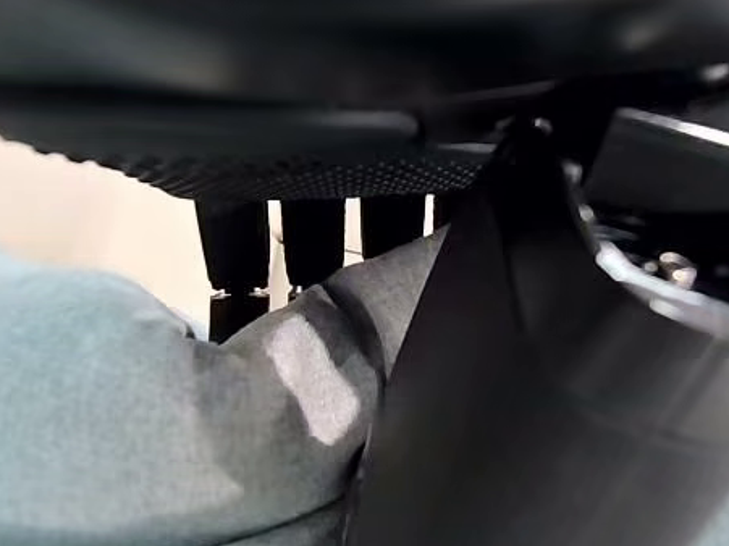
Would you say point (301, 42) is behind point (427, 162), depth-wise, from the camera's view? No.
Please report the distance between the lens and point (509, 125). Roughly is fine. 7 centimetres.
Estimate how far from the lens point (645, 204) is. Roughly is fine. 6 centimetres.
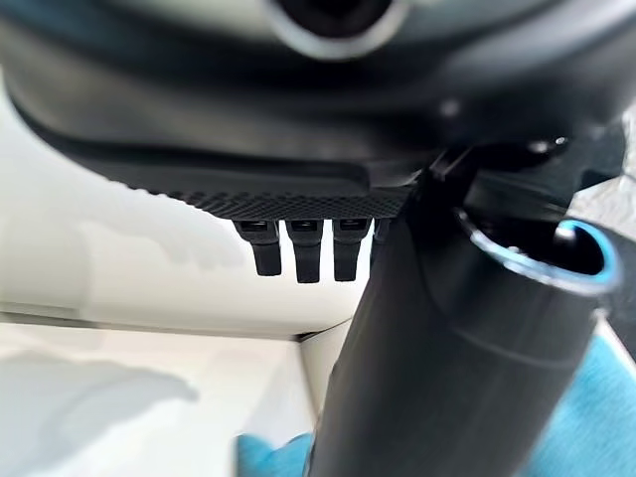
Would you say point (54, 177) is behind point (119, 148), depth-wise, from the camera's view? Yes.
Please report the distance between the lens and point (221, 257). Roughly is fine. 28 centimetres.
Estimate how far from the lens point (471, 47) is. Roughly is fine. 5 centimetres.
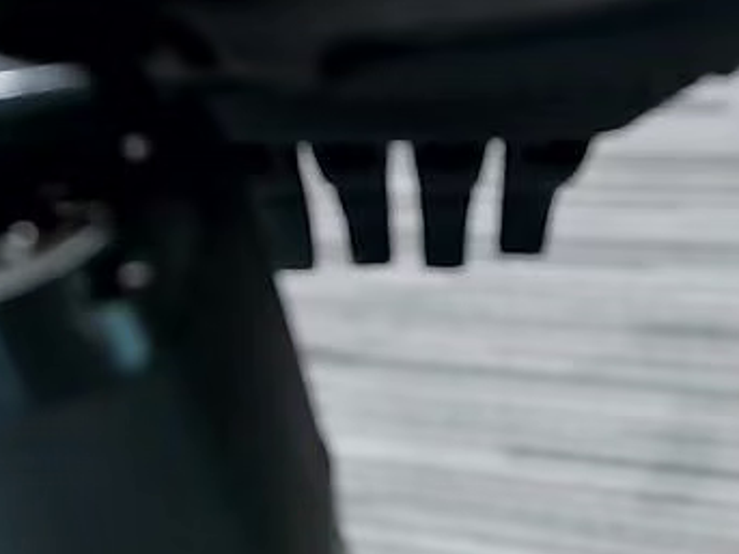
Please report the distance between the lens and point (412, 50). Roughly is fine. 6 centimetres.
Estimate how far from the lens point (617, 432) is. Roughly is fine. 55 centimetres.
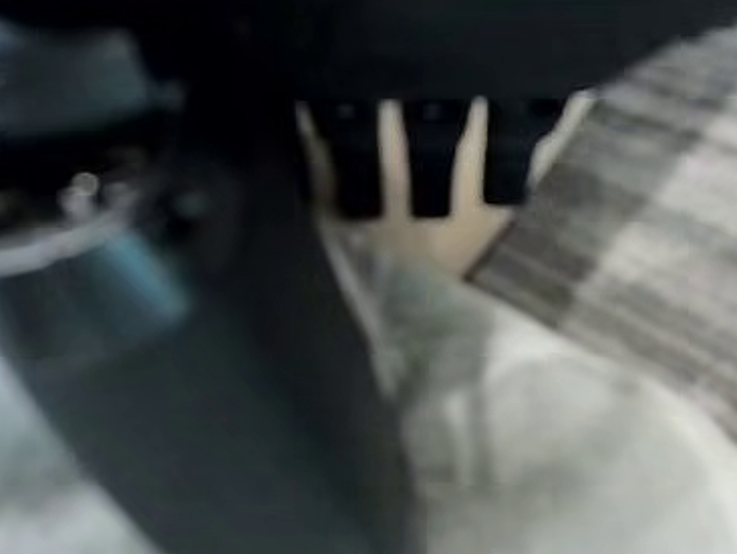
Please report the distance between the lens and point (232, 480). Roughly is fine. 8 centimetres.
Estimate how far from the lens point (13, 434) is. Roughly is fine. 11 centimetres.
